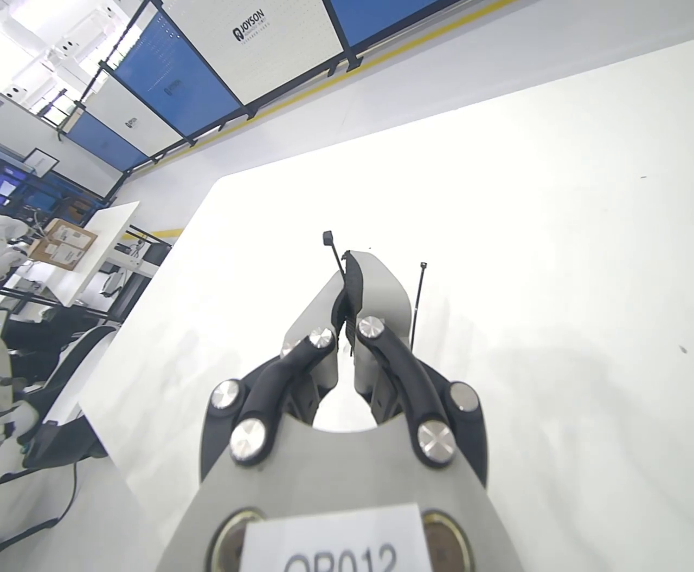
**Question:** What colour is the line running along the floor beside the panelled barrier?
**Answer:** Yellow

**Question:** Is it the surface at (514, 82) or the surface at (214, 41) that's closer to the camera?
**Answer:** surface at (514, 82)

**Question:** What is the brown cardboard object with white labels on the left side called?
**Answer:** Box

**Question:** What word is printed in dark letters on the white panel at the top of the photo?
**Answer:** Joyson

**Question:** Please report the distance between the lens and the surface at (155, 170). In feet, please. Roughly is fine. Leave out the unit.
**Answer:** 12

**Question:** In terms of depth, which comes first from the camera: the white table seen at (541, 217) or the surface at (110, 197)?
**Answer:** white table seen at (541, 217)

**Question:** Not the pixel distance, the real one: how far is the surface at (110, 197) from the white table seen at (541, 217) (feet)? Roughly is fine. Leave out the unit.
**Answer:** 19

